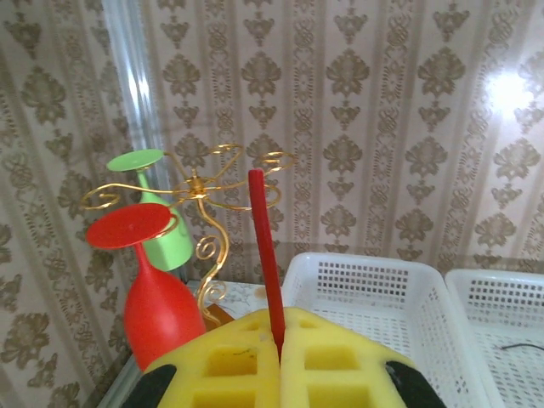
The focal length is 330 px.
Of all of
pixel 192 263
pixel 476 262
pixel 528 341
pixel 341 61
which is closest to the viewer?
pixel 341 61

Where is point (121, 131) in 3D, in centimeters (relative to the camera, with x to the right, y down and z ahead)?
(-26.1, -12.4, 55.9)

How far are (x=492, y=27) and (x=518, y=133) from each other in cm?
16.8

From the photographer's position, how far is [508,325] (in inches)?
22.83

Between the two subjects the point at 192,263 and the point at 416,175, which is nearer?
the point at 416,175

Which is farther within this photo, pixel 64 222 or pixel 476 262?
pixel 476 262

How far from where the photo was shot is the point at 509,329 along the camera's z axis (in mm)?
577

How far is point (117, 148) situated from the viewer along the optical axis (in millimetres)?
554

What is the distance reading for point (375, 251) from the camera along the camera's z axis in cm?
66.0

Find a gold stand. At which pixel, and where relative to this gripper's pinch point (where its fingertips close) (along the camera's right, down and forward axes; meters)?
(205, 213), offset (-0.092, -0.022, 0.338)

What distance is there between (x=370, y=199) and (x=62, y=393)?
22.54 inches

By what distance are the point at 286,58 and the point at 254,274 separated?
0.448 meters

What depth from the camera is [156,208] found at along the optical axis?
320mm

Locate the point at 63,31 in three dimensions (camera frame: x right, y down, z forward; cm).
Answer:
(-27.9, -22.8, 43.3)

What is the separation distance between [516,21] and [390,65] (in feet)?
0.563

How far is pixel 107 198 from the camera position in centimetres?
53.0

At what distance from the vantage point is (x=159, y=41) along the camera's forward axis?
553mm

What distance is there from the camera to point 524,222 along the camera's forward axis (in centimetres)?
58.3
